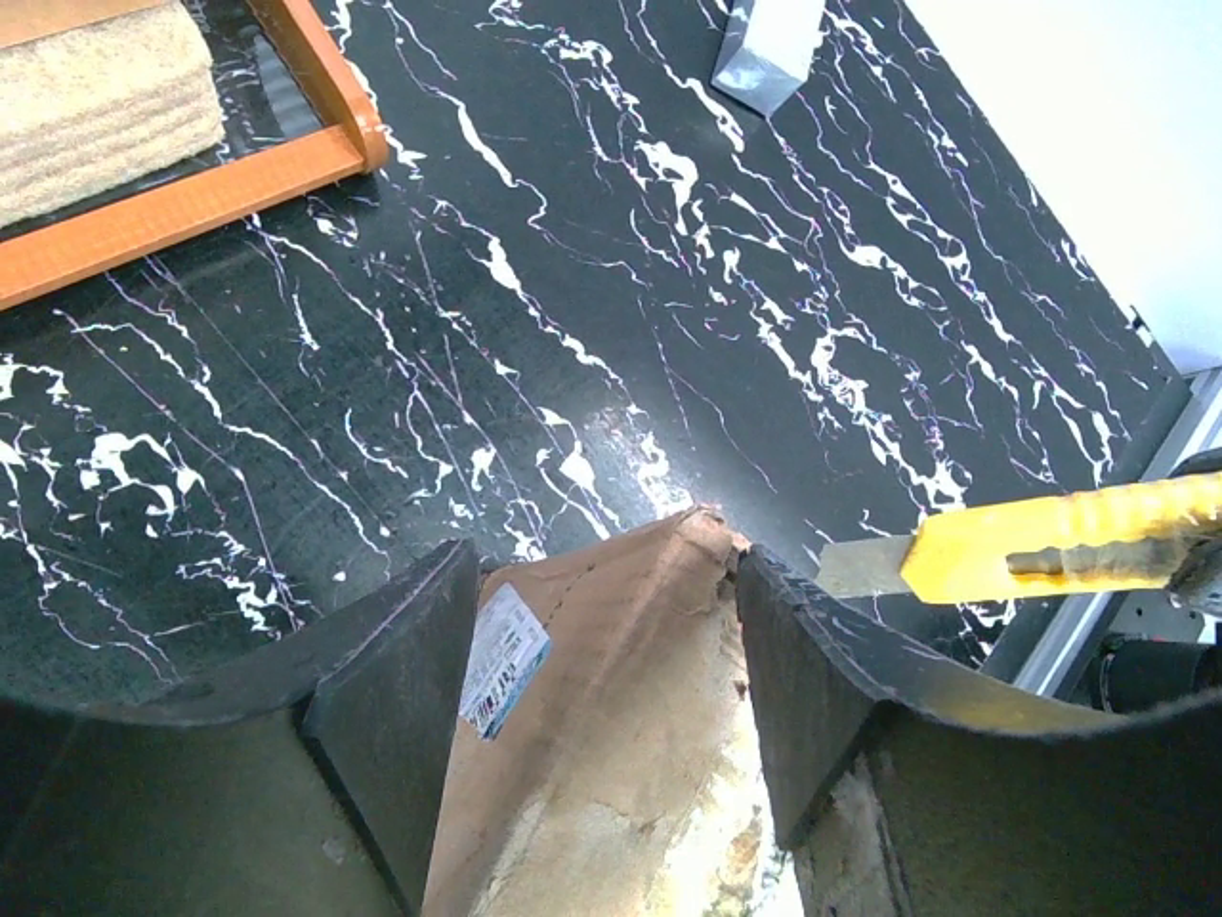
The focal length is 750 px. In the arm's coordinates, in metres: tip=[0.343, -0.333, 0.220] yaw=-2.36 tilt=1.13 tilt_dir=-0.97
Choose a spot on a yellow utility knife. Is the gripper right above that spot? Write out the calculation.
Yellow utility knife: at (1070, 541)
Going straight down, the gripper lands at: (563, 572)
Offset right in the picture ≈ 0.059 m
Offset up in the picture ≈ 0.002 m
Picture right, in the arm's axes = (cos(yaw), sin(yaw)) = (cos(-2.36), sin(-2.36)) = (-0.710, -0.704)
Picture up, in the arm's axes = (-sin(yaw), cos(yaw)) = (0.704, -0.710)
Move = offset right × picture right + offset up × picture up = 0.059 × (-0.710, -0.704) + 0.002 × (0.704, -0.710) = (-0.040, -0.043) m
Target = tip + move = (0.343, -0.333) + (-0.040, -0.043) = (0.303, -0.376) m
Length of the move = √((-0.040)² + (-0.043)²) = 0.059 m
Lined up (within 0.02 m)? 0.059 ≥ 0.02, so no
